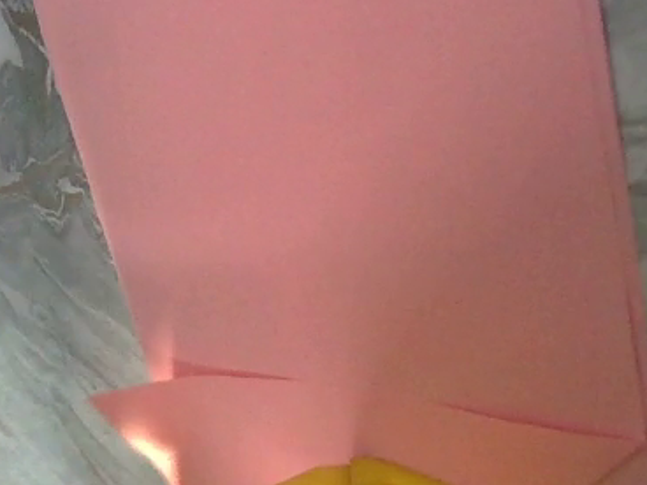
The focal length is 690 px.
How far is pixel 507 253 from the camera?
0.065 meters

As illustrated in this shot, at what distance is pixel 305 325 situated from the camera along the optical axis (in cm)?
9.4

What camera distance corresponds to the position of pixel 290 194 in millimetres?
88

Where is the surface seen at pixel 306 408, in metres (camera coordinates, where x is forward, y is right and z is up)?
(0.099, -0.002, -0.024)

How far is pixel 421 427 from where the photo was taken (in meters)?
0.082

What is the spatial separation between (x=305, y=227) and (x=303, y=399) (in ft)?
0.090

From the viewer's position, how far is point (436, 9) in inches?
2.48

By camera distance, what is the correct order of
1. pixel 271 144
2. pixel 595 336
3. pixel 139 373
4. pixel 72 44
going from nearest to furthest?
pixel 595 336 → pixel 271 144 → pixel 72 44 → pixel 139 373

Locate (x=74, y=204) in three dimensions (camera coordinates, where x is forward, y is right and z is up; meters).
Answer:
(0.142, -0.051, 0.008)

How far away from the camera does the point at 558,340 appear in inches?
2.51

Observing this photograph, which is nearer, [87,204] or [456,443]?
[456,443]

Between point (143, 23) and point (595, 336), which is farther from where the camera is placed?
point (143, 23)

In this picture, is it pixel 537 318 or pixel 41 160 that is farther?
pixel 41 160

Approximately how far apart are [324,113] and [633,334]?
1.60 inches

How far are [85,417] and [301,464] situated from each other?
9.6 cm

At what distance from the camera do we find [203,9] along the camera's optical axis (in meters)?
0.090

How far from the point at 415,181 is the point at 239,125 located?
0.030 m

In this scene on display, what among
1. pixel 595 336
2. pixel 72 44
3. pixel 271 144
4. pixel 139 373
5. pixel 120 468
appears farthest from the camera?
pixel 120 468

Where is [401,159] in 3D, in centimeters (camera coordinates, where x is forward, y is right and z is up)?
(7.2, 0.8, 0.9)

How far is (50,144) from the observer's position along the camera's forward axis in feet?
0.465

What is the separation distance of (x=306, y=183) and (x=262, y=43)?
1.8 centimetres

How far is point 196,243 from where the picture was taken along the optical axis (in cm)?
11.0

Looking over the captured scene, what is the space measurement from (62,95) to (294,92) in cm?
6.8
